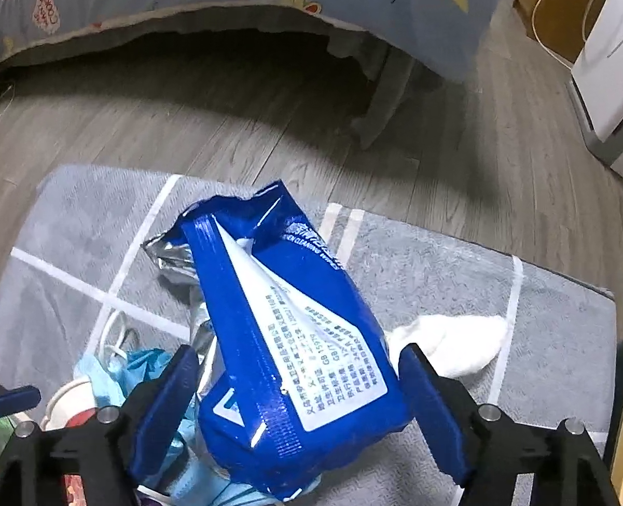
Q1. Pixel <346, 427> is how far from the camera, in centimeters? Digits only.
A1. 9.1

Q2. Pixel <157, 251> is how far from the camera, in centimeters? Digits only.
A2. 16.9

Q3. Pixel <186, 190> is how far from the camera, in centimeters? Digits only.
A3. 20.8

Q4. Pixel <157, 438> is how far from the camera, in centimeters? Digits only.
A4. 6.8

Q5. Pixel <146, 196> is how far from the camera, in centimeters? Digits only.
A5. 20.8

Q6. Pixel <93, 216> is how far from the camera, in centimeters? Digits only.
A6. 20.3

